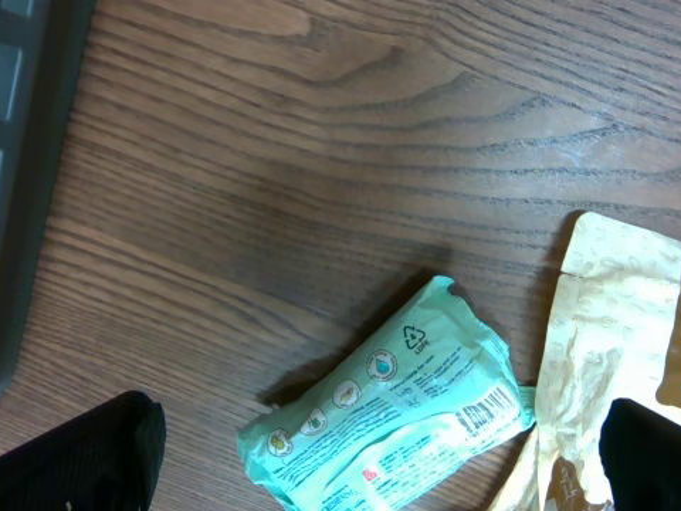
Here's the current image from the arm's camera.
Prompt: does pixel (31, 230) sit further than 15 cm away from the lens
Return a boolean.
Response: True

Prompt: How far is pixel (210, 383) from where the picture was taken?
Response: Roughly 23.5 cm

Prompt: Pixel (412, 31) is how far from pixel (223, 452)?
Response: Roughly 22.0 cm

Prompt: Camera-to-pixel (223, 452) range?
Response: Roughly 24.2 cm

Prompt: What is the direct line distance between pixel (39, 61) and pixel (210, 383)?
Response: Roughly 15.5 cm

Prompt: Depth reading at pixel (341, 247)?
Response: Roughly 20.9 cm

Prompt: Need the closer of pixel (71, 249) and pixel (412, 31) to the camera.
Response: Pixel (412, 31)

